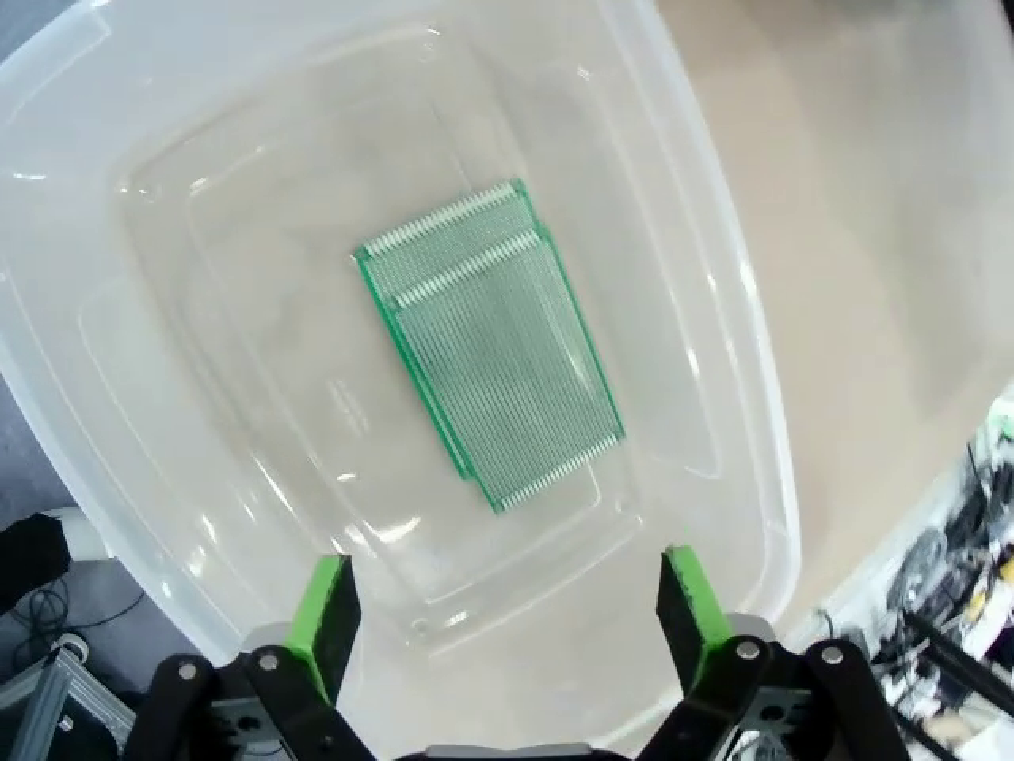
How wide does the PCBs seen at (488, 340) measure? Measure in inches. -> 3.3
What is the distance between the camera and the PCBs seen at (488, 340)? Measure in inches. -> 10.1
